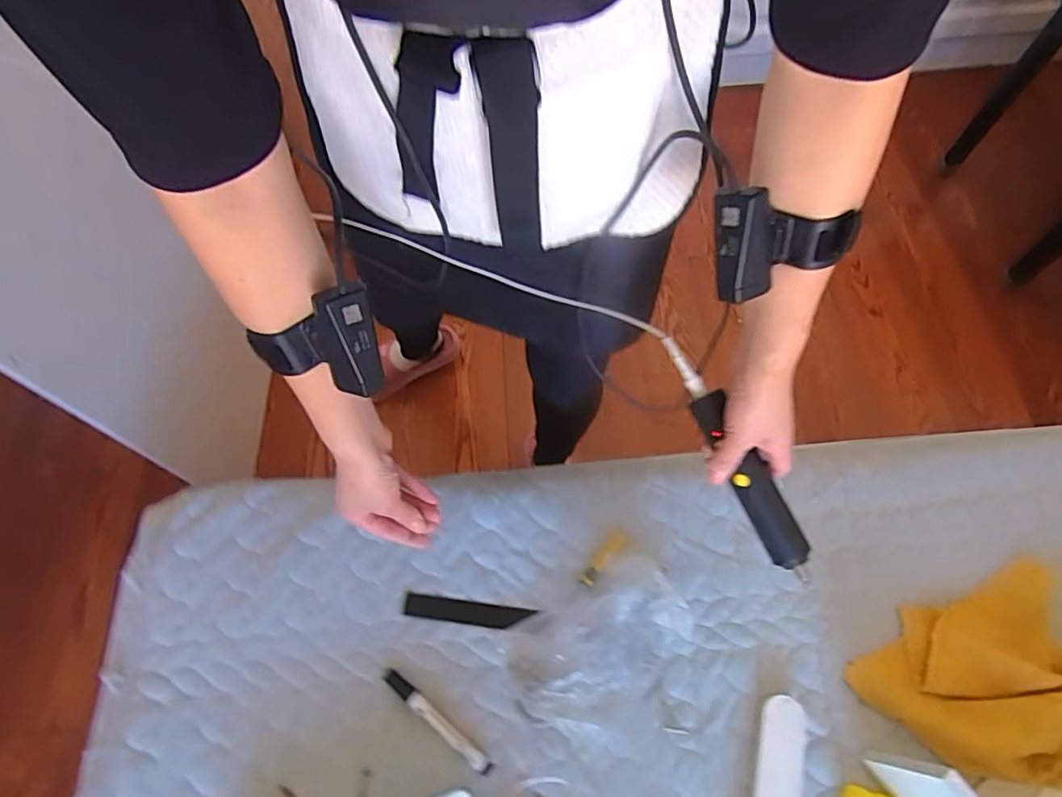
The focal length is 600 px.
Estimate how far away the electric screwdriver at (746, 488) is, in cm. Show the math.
Edges: (705, 394), (799, 567)
Real size across the view ≈ 17.1 cm
Apparent size = √((799 - 705)² + (567 - 394)²) = 197 px
Depth = focal length × real size / apparent size = 600 × 17.1 / 197 = 52.1 cm
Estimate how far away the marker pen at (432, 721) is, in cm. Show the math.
Edges: (385, 671), (489, 771)
Real size across the view ≈ 14.1 cm
Apparent size = √((489 - 385)² + (771 - 671)²) = 144 px
Depth = focal length × real size / apparent size = 600 × 14.1 / 144 = 58.8 cm
